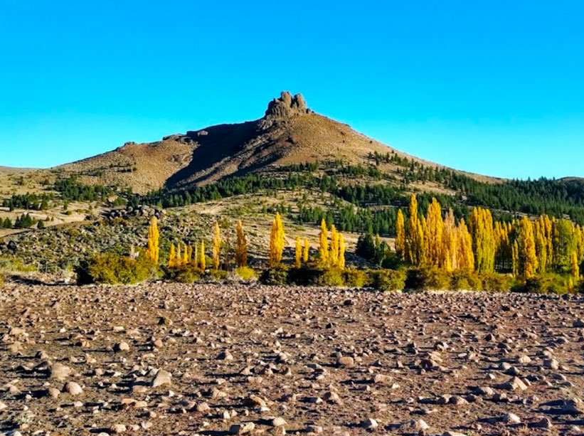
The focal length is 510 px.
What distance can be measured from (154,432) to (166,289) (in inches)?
654

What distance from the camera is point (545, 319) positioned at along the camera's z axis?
1270 cm

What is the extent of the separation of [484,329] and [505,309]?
4663mm

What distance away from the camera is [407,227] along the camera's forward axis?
221 ft

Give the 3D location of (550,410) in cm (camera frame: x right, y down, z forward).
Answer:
(270, 202, 536)

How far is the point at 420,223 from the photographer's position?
51.4 metres

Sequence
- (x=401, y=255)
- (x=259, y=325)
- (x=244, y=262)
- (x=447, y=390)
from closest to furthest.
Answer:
(x=447, y=390)
(x=259, y=325)
(x=244, y=262)
(x=401, y=255)

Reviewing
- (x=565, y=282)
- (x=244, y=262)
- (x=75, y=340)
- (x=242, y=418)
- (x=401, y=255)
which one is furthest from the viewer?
(x=401, y=255)

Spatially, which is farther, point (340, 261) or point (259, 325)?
point (340, 261)

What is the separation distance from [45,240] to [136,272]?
2880cm

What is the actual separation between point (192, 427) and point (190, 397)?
3.09ft

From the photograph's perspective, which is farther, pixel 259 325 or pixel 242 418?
pixel 259 325

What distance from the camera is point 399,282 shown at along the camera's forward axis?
85.1 ft

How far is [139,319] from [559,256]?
67904mm

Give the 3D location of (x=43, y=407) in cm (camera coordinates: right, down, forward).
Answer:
(-260, 198, 532)

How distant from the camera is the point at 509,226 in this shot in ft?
238

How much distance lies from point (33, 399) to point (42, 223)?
75639mm

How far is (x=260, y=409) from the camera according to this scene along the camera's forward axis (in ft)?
17.4

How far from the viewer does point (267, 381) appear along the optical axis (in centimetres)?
647

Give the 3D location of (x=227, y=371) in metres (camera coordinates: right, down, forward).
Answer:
(-0.87, 2.09, 6.93)

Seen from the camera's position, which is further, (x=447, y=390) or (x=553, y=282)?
(x=553, y=282)

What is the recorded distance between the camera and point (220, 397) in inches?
225

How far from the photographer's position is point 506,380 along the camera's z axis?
6573 millimetres
